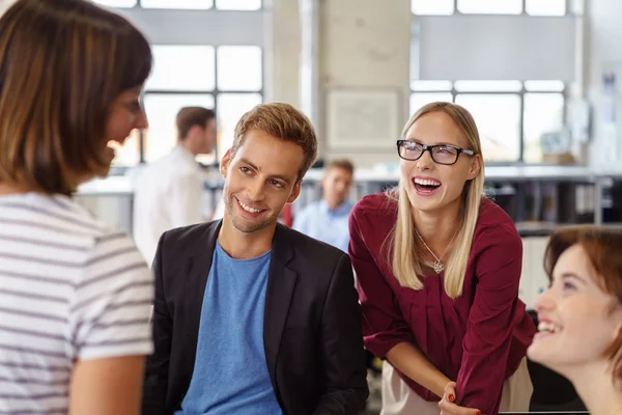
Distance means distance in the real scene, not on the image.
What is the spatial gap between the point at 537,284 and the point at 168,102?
6.29m

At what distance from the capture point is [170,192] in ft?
12.9

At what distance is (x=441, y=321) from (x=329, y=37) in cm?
797

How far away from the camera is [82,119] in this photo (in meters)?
0.90

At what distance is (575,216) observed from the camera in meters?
6.20

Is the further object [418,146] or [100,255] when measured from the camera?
[418,146]

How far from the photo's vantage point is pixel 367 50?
9.58m

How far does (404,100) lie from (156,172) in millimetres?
6146

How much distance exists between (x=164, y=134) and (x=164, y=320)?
8435mm

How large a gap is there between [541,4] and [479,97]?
5.17ft

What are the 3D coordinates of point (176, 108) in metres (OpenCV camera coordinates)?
(-1.74, -1.28, 9.93)

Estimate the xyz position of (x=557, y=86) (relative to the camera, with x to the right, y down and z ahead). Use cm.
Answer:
(340, -167, 1058)

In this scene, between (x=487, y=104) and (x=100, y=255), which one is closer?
(x=100, y=255)

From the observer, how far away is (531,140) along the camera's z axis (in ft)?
35.0

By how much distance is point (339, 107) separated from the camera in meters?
9.56

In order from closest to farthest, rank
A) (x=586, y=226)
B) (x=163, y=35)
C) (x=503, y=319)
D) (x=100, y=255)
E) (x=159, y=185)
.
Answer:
(x=100, y=255), (x=586, y=226), (x=503, y=319), (x=159, y=185), (x=163, y=35)

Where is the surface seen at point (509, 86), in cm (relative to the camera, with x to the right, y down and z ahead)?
(270, -164, 1043)

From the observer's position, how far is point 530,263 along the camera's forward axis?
471 cm

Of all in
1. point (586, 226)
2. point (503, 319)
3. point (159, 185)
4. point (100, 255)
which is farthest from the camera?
point (159, 185)

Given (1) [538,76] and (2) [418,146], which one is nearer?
(2) [418,146]

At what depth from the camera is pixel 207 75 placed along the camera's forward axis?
9875 mm

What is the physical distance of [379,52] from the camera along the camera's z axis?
9.59m

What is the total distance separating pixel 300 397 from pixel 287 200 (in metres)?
0.45
